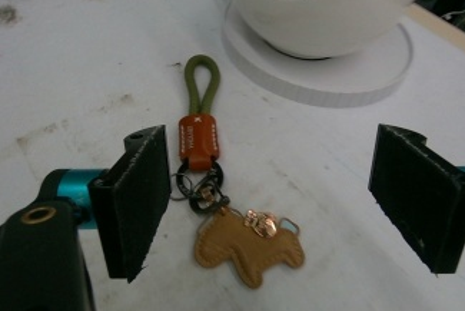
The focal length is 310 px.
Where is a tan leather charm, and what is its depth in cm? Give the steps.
Location: (228, 241)
Edges: (199, 234), (296, 267)
Apparent size = √((296 − 199)² + (267 − 234)²) = 102 px
Actual size ≈ 5.3 cm
Distance from the camera = focal length × actual size / apparent size = 310 × 5.3 / 102 = 16.1 cm
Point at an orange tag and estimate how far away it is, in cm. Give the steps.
Location: (198, 145)
Edges: (181, 143), (217, 141)
Apparent size = √((217 − 181)² + (143 − 141)²) = 36 px
Actual size ≈ 2.2 cm
Distance from the camera = focal length × actual size / apparent size = 310 × 2.2 / 36 = 18.9 cm
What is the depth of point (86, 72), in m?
0.229
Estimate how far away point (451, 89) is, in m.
0.263
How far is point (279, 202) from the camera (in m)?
0.183
